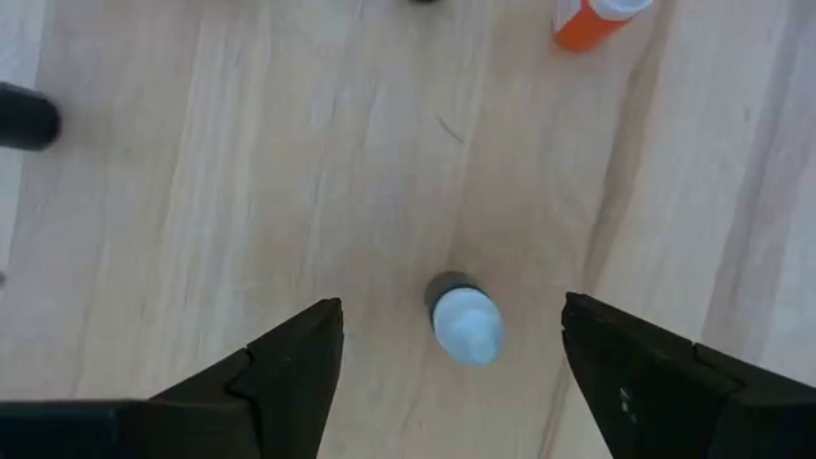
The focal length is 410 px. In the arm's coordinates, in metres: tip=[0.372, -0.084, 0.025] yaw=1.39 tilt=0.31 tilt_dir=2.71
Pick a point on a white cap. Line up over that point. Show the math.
White cap: pixel (466, 323)
Going straight down, the gripper lands at: (449, 306)
Error right in the image: about 0.003 m
Error up in the image: about -0.004 m
Image right, in the arm's axes = (cos(yaw), sin(yaw)) = (cos(1.39), sin(1.39)) = (0.180, 0.984)
Image up, in the arm's axes = (-sin(yaw), cos(yaw)) = (-0.984, 0.180)
Move = error right * image right + error up * image up = 0.003 * (0.180, 0.984) + (-0.004) * (-0.984, 0.180) = (0.004, 0.002) m
Goal = tip + move = (0.372, -0.084) + (0.004, 0.002) = (0.376, -0.082) m
Length of the move = sqrt(0.004^2 + 0.002^2) = 0.004 m
Lined up to begin with (within 0.02 m)? 0.004 < 0.02, so yes
